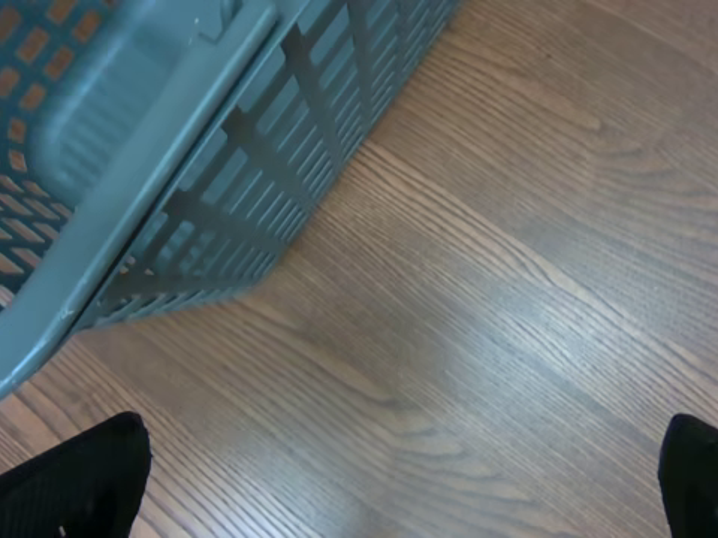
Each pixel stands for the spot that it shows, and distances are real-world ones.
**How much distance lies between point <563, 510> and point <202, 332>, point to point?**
roughly 323 mm

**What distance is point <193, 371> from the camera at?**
415 mm or so.

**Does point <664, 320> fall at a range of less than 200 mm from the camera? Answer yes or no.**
No.

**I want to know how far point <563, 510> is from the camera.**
Estimated at 363 mm.

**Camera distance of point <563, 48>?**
Roughly 399 mm.

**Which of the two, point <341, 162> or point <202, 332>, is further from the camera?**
It would be point <202, 332>.

